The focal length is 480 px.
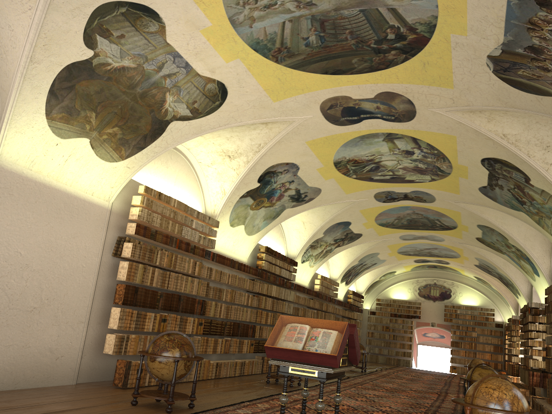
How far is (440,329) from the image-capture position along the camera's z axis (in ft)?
118

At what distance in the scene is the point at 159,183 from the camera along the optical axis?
13432 mm

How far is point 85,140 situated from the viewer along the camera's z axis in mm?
10169

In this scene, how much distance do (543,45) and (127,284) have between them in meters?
10.3

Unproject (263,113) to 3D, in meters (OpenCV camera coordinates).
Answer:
(-0.31, -2.67, 12.37)

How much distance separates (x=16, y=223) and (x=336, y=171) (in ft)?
34.4

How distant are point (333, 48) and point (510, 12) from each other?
355cm

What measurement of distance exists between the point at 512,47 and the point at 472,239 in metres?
16.8

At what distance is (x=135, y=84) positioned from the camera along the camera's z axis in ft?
32.5

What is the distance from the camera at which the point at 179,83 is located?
10410mm

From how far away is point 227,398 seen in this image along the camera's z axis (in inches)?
443

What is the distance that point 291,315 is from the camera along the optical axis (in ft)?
76.6

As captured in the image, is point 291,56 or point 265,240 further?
point 265,240

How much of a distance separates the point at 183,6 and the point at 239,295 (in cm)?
1052

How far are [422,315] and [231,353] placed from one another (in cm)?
2409

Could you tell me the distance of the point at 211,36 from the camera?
941 centimetres

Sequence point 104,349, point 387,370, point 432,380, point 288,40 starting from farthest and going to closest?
point 387,370
point 432,380
point 104,349
point 288,40

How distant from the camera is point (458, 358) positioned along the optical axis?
1377 inches

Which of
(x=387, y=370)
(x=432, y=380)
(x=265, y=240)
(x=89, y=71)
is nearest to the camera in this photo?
(x=89, y=71)

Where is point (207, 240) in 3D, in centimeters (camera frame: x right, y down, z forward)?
(-210, 74, 1470)

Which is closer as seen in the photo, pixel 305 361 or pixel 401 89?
pixel 305 361

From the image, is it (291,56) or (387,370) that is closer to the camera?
(291,56)

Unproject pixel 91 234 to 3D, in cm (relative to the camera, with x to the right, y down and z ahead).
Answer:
(-423, 41, 1097)
